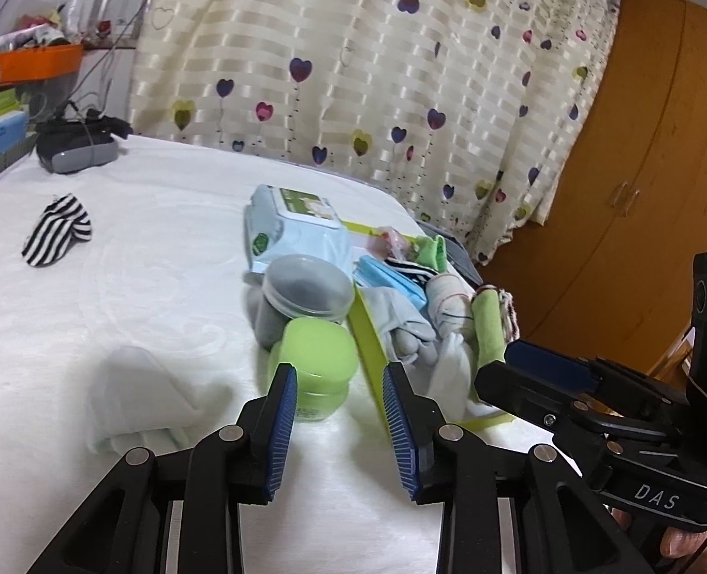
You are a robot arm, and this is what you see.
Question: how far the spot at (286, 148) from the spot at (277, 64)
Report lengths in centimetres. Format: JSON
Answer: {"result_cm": 23.6}

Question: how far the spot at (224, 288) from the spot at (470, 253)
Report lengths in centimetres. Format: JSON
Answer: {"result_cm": 104.2}

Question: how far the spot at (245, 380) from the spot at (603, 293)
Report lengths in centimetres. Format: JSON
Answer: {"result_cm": 101.1}

